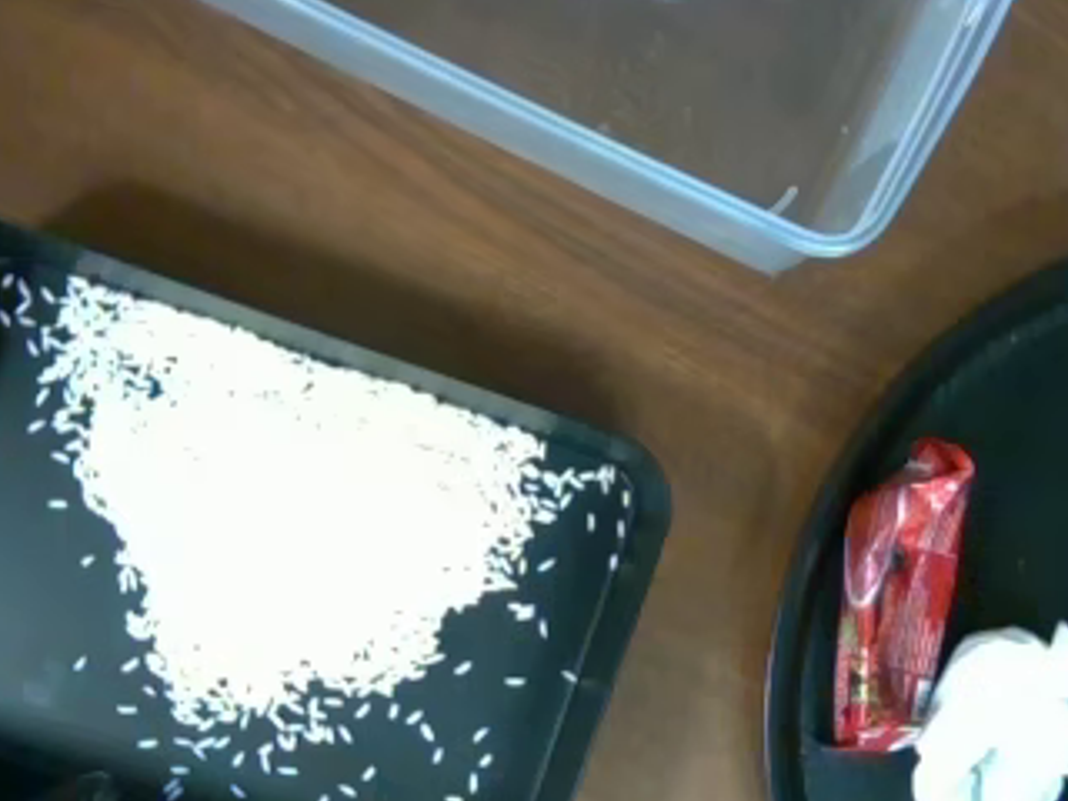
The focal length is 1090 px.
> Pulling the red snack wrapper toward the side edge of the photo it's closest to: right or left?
right
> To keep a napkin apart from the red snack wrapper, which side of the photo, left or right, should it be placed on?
left
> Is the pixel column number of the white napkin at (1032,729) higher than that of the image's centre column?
yes
